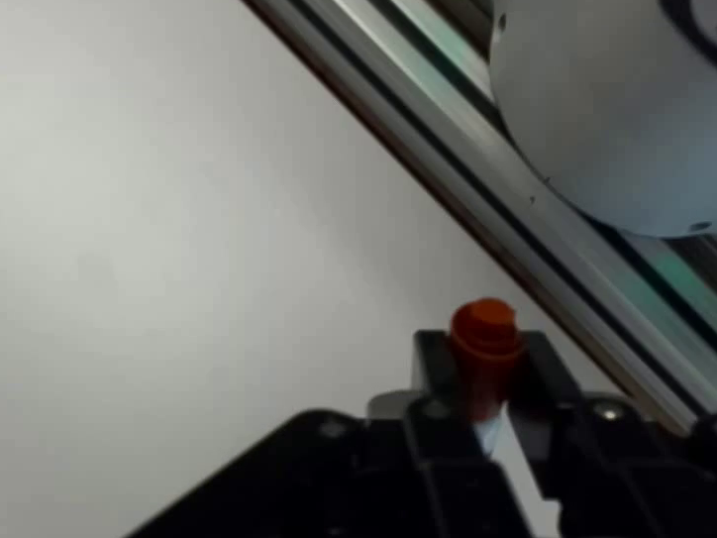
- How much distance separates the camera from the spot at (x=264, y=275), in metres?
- Looks like 0.306 m.
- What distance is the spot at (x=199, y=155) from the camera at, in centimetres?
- About 31.7 cm.
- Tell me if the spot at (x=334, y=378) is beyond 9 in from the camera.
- yes
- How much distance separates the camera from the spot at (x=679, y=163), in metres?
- Roughly 0.281 m.
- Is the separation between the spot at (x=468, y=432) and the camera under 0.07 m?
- no
